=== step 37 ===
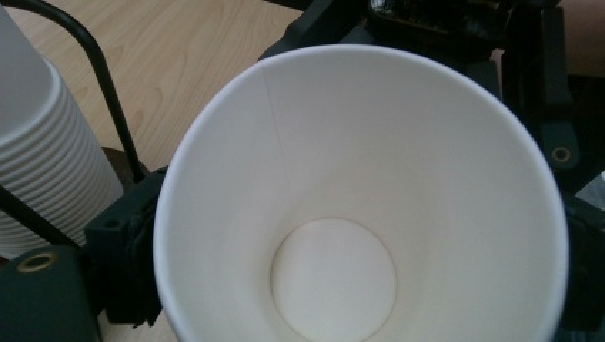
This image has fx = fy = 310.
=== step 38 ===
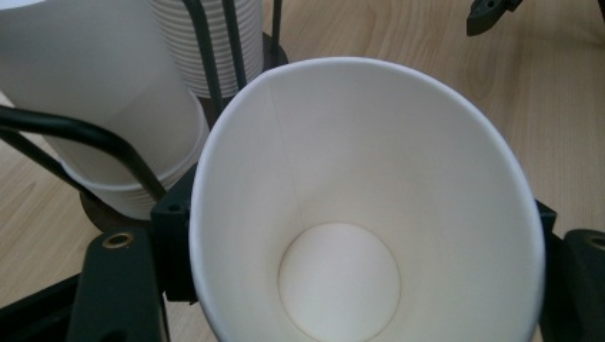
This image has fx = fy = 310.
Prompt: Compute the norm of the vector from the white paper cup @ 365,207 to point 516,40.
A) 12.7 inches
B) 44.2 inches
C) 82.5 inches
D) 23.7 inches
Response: A

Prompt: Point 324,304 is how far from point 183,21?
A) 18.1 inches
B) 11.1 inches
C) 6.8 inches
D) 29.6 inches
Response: C

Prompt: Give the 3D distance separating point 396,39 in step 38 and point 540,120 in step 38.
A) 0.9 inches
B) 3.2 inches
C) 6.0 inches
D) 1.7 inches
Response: C

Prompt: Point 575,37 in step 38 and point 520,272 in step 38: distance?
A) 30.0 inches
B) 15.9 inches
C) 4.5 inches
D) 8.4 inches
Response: B

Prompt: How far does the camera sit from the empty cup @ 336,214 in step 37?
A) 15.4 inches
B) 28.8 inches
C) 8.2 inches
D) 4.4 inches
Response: D

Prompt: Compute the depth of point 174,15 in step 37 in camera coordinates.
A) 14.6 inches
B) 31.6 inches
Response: A

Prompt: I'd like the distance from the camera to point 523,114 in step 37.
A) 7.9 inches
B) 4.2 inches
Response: B

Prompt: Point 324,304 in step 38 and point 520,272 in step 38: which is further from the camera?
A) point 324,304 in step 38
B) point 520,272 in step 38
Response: A

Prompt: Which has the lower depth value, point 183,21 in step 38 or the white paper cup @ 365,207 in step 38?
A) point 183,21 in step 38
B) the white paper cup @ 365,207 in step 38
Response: B

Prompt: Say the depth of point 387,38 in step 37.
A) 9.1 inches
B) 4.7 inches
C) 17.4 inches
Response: B

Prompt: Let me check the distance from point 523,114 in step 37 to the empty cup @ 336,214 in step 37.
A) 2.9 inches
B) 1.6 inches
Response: A

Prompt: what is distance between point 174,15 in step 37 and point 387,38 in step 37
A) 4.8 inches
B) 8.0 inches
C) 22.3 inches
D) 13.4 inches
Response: D

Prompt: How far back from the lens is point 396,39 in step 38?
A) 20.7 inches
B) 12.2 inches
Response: B

